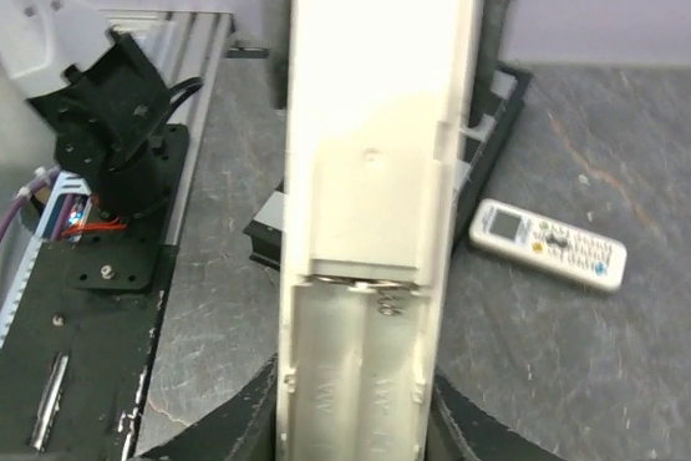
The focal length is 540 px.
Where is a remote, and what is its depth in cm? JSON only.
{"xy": [514, 233], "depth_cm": 46.1}
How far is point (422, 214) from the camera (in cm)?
9.5
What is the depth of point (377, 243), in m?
0.10
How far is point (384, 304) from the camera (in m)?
0.10
